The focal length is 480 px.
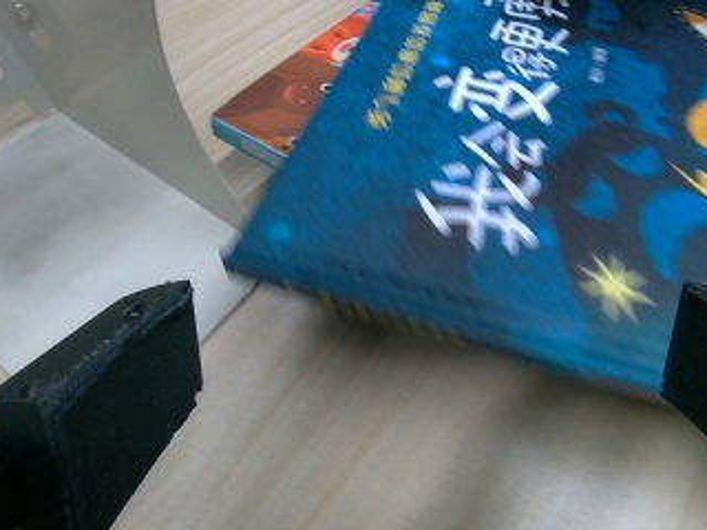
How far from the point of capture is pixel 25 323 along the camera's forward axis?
0.567 feet

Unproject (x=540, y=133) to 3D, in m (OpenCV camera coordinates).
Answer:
(0.062, -0.043, 0.154)

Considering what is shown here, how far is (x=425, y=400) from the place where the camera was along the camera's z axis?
0.153 metres

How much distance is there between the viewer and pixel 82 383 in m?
0.058

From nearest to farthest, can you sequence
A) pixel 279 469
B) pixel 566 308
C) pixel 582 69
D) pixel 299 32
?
pixel 566 308
pixel 279 469
pixel 582 69
pixel 299 32

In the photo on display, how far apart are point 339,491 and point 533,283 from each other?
82 millimetres

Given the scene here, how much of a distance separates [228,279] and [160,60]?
0.251 feet

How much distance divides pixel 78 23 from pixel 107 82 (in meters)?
0.022

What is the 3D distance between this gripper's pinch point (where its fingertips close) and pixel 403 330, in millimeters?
56

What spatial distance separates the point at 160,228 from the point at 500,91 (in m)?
0.137

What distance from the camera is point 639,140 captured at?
0.151 meters

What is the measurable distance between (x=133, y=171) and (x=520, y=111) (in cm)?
15.7

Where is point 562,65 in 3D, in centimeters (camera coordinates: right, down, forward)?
(7.8, -7.5, 17.3)

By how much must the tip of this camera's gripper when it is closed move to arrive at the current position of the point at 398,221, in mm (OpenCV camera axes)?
(-5, -20, 23)

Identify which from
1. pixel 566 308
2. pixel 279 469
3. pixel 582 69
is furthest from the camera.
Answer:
pixel 582 69

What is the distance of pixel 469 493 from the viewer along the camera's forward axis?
0.139 m

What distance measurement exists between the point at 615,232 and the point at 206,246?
141 mm

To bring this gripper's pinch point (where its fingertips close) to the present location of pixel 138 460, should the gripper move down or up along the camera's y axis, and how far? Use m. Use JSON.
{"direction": "down", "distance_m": 0.020}

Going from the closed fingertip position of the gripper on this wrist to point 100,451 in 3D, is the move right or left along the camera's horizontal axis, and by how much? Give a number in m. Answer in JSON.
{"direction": "left", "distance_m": 0.049}

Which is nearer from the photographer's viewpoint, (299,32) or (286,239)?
(286,239)

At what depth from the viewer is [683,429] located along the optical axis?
0.144 metres

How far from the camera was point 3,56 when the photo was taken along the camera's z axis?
0.197 meters

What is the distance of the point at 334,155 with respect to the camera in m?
0.148

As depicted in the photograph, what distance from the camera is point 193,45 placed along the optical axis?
256mm

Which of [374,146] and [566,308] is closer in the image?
[566,308]

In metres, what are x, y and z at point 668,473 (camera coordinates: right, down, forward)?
(0.096, 0.063, 0.138)
